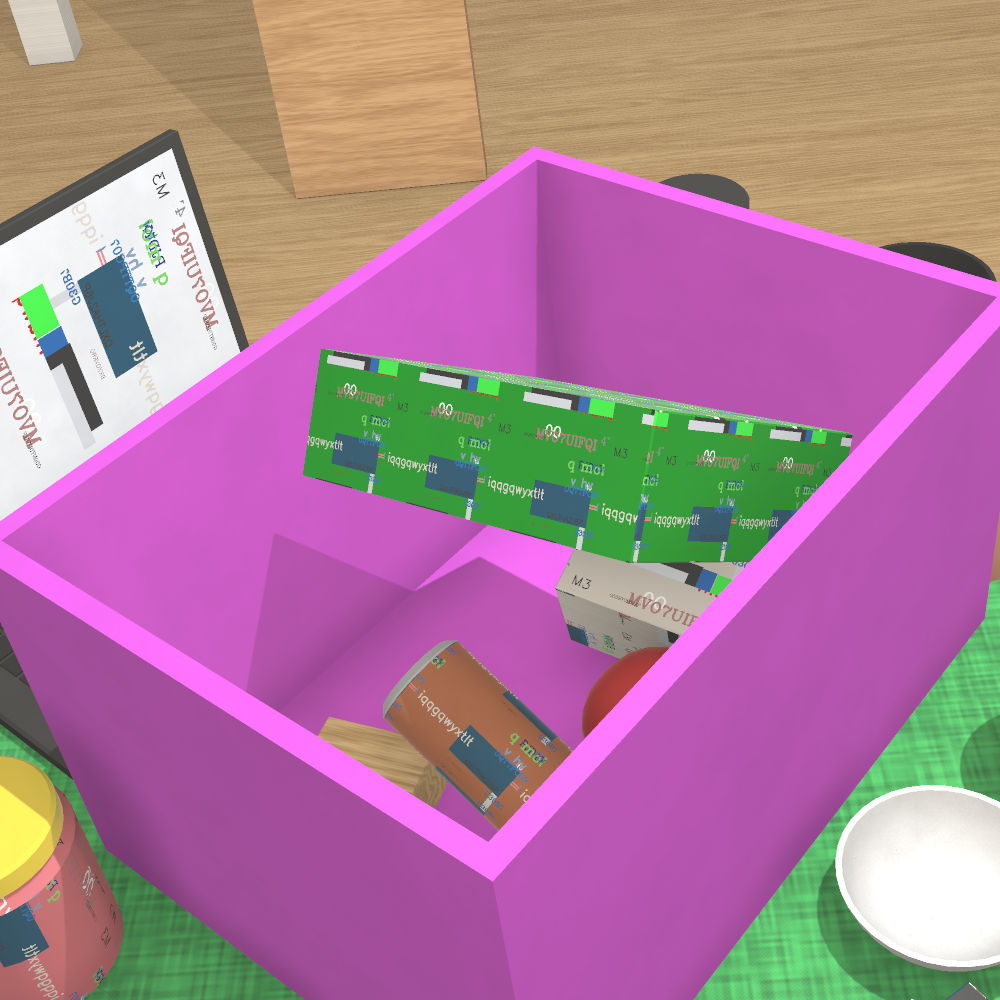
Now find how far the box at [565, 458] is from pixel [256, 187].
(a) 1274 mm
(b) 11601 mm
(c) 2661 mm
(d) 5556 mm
c

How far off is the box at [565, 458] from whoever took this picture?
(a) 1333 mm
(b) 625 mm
b

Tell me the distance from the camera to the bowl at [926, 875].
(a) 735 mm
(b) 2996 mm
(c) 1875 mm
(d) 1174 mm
a

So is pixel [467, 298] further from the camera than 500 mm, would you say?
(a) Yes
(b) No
a

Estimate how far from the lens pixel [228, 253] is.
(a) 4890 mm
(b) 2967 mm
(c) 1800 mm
b

